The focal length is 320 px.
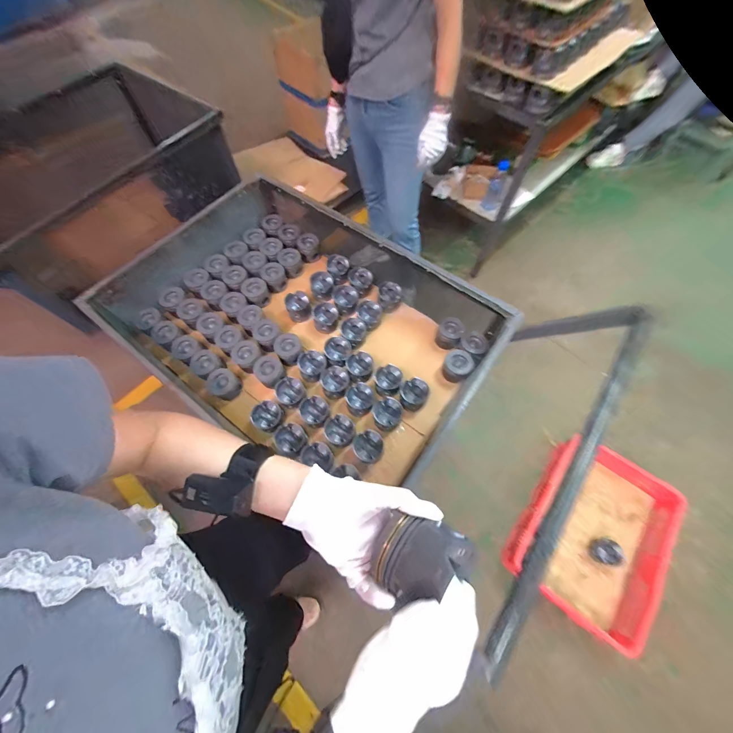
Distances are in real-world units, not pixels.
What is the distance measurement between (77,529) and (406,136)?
135.4 cm

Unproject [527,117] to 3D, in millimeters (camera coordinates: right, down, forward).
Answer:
(571, -883, 1125)

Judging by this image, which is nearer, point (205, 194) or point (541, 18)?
point (541, 18)

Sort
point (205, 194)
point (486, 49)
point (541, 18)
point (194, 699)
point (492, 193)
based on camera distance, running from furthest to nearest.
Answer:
point (205, 194) > point (492, 193) > point (486, 49) > point (541, 18) > point (194, 699)

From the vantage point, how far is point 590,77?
1.070 meters

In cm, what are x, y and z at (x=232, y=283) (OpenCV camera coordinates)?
(-50.2, -31.2, 118.6)

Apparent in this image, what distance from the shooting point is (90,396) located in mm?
251

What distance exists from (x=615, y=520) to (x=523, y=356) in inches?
33.42

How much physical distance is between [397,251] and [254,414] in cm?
69.6

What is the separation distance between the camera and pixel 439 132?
99.8 cm

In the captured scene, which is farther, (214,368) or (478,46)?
(478,46)

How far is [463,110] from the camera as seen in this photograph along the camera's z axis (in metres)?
1.368

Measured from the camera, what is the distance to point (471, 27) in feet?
3.585

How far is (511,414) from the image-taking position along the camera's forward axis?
1.139 metres

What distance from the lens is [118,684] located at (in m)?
0.195

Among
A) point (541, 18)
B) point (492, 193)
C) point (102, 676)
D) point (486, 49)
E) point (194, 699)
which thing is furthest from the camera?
point (492, 193)

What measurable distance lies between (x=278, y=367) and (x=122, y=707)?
854 mm

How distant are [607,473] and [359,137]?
1.688m

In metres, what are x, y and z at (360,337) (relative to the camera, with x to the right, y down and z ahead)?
(-0.021, -0.101, 1.099)

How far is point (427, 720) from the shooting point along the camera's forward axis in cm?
118.8

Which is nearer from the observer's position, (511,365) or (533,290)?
(511,365)

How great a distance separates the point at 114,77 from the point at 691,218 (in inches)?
129.32

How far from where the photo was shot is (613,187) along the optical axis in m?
2.061
